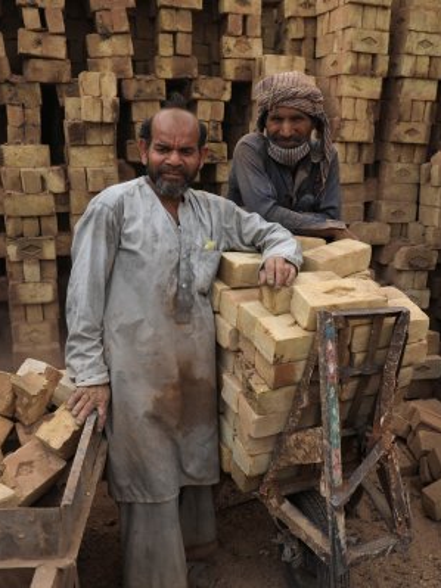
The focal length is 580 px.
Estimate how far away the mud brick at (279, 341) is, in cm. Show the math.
Edge pixels: (252, 340), (312, 340)
Real size: about 26.2 cm
Size in the image = 312 - 252 = 60 px
Distance from the camera = focal length * real size / size in the image = 580 * 26.2 / 60 = 253.3 cm
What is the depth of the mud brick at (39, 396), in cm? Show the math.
Edge pixels: (30, 372), (30, 426)
Real size: about 28.4 cm
Size in the image = 426 - 372 = 54 px
Distance from the camera = focal length * real size / size in the image = 580 * 28.4 / 54 = 305.0 cm
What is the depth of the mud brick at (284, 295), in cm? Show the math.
Edge pixels: (260, 302), (338, 276)
Real size: about 38.5 cm
Size in the image = sqrt((338 - 260)^2 + (302 - 276)^2) = 82 px
Distance from the camera = focal length * real size / size in the image = 580 * 38.5 / 82 = 272.3 cm
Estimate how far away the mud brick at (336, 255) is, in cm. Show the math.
Edge pixels: (303, 252), (370, 260)
Real size: about 37.3 cm
Size in the image = sqrt((370 - 303)^2 + (260 - 252)^2) = 67 px
Distance from the camera = focal length * real size / size in the image = 580 * 37.3 / 67 = 322.9 cm
